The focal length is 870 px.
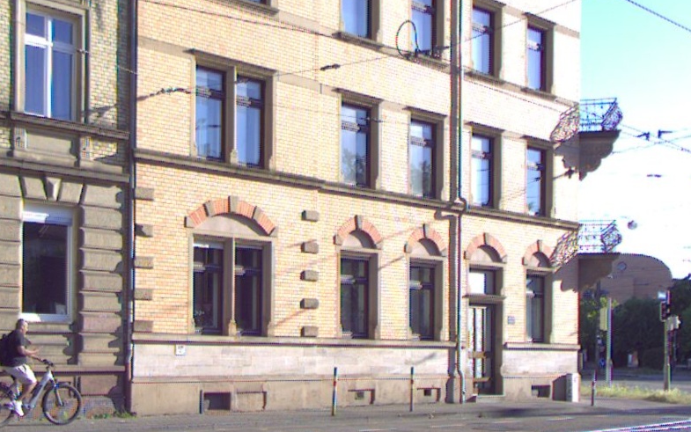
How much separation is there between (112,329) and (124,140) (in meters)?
3.57

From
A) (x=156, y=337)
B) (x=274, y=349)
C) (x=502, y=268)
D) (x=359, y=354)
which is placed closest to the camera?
(x=156, y=337)

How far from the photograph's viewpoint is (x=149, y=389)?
651 inches

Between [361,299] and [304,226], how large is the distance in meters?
2.63

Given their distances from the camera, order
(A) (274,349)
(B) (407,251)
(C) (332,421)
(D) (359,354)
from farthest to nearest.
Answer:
(B) (407,251) → (D) (359,354) → (A) (274,349) → (C) (332,421)

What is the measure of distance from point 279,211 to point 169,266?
3.13 meters

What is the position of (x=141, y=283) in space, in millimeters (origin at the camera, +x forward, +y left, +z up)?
(16733, 4021, -1249)

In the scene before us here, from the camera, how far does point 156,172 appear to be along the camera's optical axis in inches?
682

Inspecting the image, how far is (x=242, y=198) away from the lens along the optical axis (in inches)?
736

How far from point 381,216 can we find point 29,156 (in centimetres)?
908

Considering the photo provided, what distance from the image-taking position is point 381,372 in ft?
69.3

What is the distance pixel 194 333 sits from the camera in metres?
17.5

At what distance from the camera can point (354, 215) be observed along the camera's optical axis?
21.1 meters

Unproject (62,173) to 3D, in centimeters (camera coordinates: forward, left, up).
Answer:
(1594, 527, 78)

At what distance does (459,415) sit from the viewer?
55.5 ft

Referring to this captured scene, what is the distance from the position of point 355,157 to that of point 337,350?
15.9 ft

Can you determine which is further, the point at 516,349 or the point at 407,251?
the point at 516,349

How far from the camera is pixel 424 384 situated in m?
22.2

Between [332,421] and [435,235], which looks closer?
[332,421]

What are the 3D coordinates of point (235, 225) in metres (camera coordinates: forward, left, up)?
(18.56, 2.37, -0.19)

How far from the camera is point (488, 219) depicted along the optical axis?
24521 mm

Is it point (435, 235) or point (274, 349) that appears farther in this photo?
point (435, 235)

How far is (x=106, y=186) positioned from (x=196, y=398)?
4.49 metres
